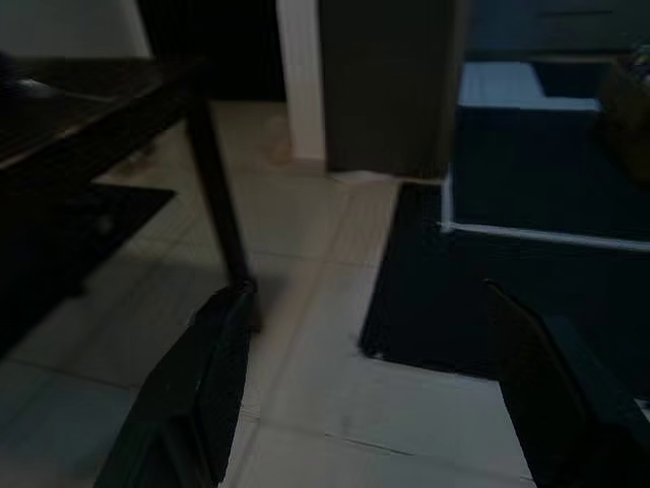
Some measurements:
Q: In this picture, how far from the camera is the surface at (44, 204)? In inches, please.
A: 17.9 inches
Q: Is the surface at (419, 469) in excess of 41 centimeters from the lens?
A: yes
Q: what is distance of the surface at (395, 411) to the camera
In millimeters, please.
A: 867 millimeters
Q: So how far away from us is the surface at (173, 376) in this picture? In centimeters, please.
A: 7.3 centimeters
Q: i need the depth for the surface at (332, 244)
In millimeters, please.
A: 1348 millimeters
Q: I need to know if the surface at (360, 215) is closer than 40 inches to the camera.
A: no
